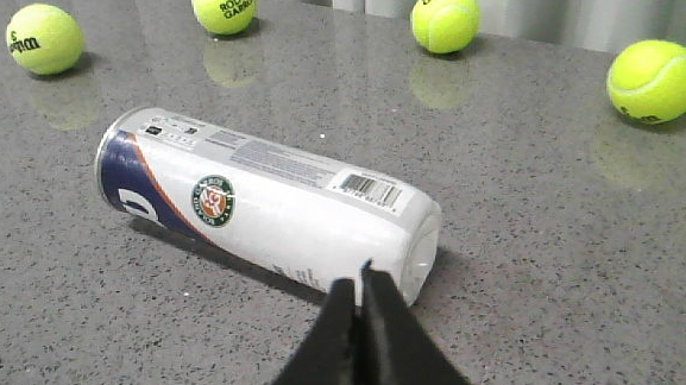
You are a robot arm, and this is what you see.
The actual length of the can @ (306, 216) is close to 21 cm.
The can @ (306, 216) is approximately 7 cm in width.
